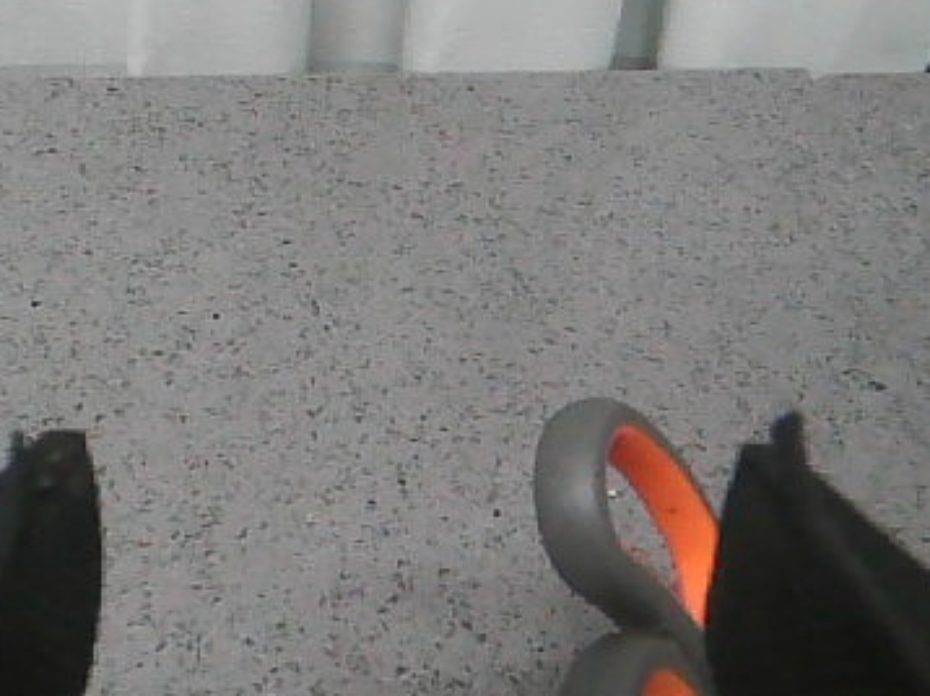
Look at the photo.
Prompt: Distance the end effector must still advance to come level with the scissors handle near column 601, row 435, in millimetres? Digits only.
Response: 74

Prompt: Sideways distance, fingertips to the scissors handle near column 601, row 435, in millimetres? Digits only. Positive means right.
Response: +30

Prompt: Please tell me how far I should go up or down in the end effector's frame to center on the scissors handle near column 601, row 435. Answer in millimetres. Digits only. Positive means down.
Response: +38

